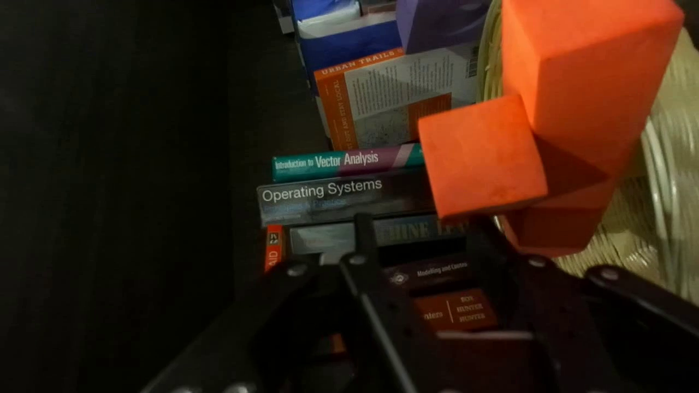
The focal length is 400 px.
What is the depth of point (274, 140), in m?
0.61
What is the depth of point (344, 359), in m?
0.29
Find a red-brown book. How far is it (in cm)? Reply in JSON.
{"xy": [456, 310], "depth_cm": 29.8}
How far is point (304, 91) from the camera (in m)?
0.64
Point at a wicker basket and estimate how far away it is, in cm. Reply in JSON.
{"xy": [671, 108], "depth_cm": 14.7}
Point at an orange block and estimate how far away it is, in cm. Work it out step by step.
Pixel: (483, 156)
Opposite edges: (427, 173), (536, 145)
Apparent size = √((536 - 427)² + (173 - 145)²) = 113 px
Actual size ≈ 3.6 cm
Distance = focal length × actual size / apparent size = 400 × 3.6 / 113 = 12.7 cm
